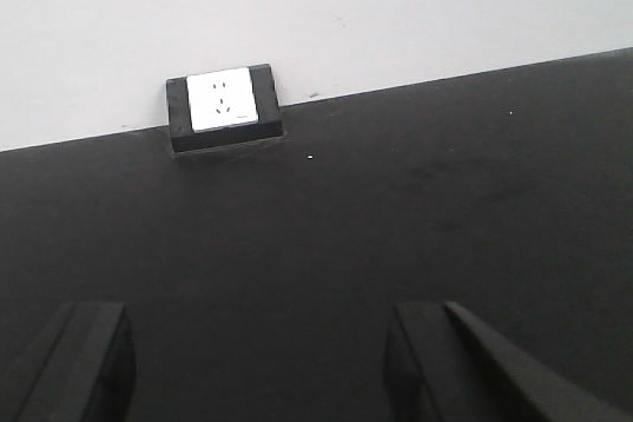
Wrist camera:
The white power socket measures 82 mm across.
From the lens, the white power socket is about 763 mm away.
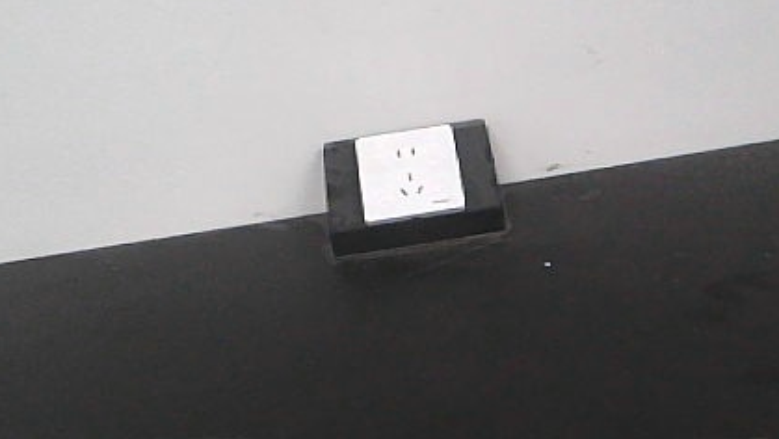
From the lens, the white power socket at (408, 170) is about 775 mm away.
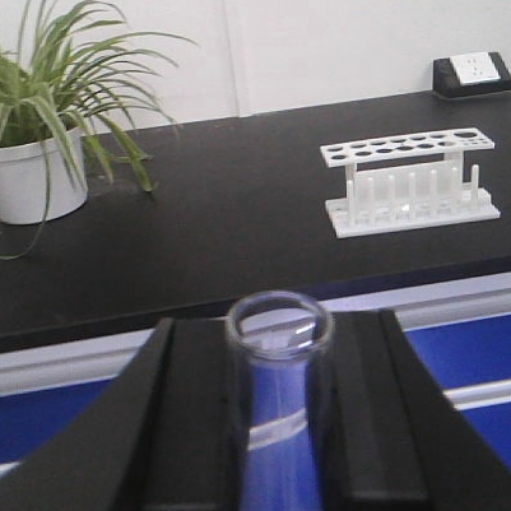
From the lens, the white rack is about 842 mm away.
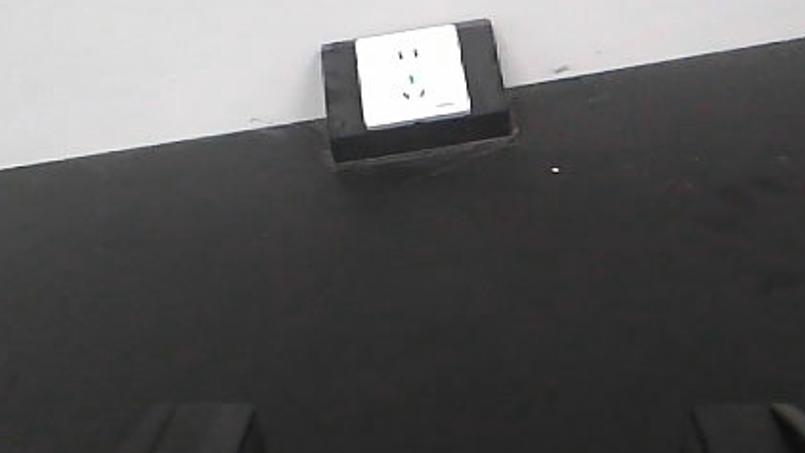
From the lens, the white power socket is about 761 mm away.
